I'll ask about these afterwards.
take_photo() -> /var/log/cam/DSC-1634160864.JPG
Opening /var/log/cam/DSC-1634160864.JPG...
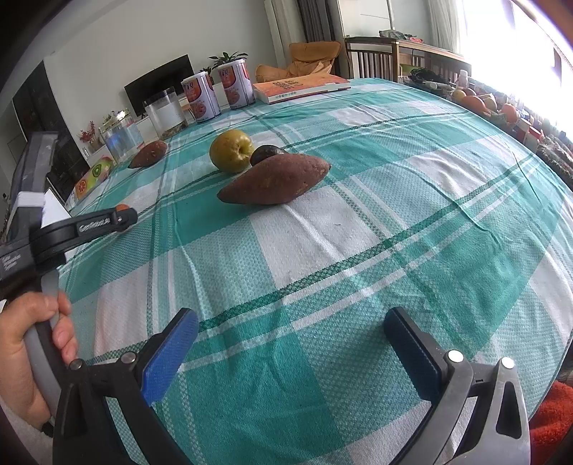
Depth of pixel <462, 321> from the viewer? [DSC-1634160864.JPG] Around 9.4 cm.
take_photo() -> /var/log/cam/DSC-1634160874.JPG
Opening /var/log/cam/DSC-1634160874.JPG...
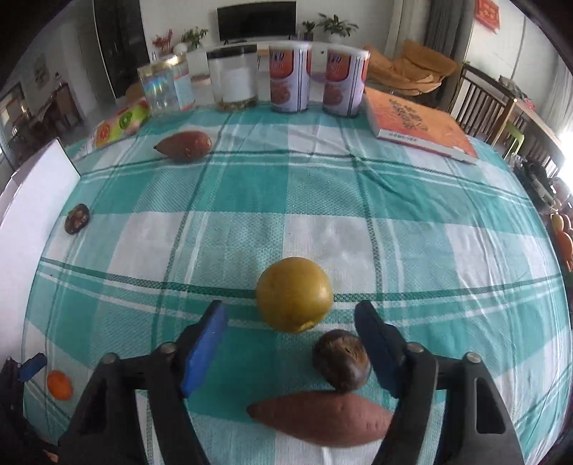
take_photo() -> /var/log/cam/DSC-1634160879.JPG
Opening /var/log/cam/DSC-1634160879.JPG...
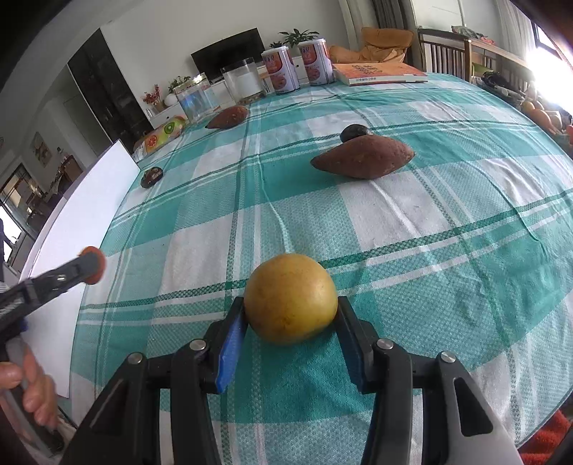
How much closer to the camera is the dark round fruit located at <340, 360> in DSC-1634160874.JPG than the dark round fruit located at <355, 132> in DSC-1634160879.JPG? 7.7 cm.
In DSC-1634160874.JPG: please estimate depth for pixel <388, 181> Around 22.8 cm.
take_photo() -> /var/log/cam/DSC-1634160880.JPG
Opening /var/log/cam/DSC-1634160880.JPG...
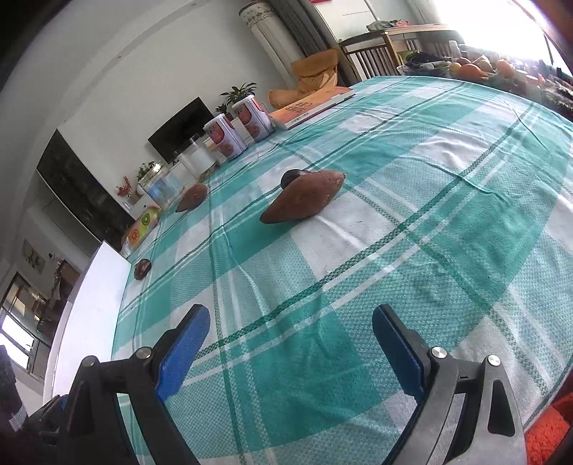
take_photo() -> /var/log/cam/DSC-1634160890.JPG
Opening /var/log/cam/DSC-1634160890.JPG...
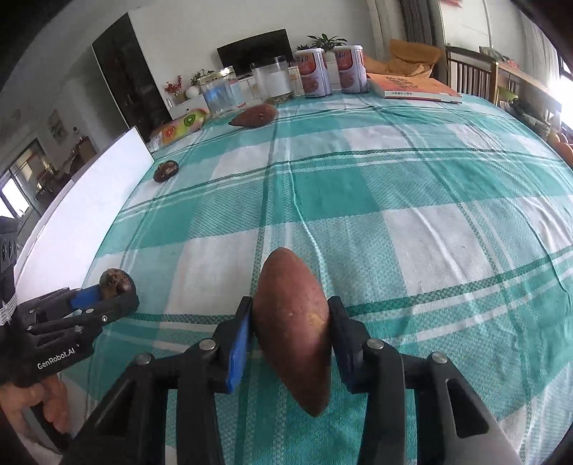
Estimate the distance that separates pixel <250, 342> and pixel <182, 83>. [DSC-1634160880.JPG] Around 311.4 cm.
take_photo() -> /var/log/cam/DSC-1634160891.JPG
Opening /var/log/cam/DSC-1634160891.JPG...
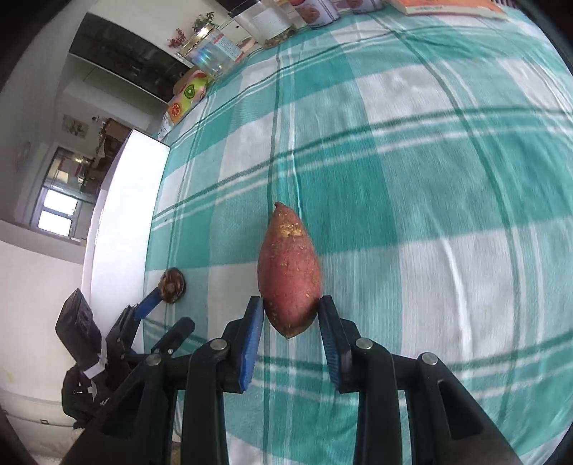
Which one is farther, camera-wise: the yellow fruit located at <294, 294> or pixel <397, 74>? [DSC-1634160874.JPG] Pixel <397, 74>.
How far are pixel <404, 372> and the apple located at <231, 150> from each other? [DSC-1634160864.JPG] Around 23.3 cm.
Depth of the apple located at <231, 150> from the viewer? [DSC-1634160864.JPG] Around 20.5 cm.
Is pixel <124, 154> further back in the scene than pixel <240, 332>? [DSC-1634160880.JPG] Yes.
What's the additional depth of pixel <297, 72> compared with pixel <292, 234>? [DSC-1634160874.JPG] Around 5.5 cm.
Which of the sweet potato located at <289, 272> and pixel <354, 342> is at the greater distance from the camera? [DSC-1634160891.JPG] The sweet potato located at <289, 272>.
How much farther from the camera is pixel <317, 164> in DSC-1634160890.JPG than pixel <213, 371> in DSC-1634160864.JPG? 12.0 cm.
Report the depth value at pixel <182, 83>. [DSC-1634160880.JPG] Around 197.8 cm.
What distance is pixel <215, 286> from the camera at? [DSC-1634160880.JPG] Around 22.4 cm.
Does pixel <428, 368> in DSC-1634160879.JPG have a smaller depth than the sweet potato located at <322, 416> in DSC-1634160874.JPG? Yes.
